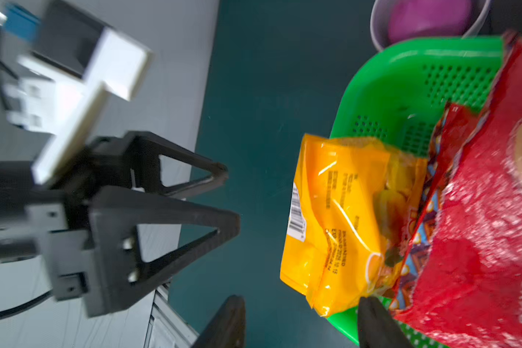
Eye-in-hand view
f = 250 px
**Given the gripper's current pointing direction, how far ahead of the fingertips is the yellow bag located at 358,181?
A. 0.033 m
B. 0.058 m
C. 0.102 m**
C. 0.102 m

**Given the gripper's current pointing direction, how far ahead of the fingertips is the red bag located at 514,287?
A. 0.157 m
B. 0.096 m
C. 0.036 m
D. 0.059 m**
D. 0.059 m

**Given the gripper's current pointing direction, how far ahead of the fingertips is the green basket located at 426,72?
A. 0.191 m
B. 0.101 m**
A. 0.191 m

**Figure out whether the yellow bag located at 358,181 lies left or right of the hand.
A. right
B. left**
A. right

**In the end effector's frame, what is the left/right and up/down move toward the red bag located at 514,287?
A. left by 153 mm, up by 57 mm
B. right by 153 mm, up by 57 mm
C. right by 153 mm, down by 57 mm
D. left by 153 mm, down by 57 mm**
C. right by 153 mm, down by 57 mm

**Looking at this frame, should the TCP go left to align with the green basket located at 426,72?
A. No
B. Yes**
A. No

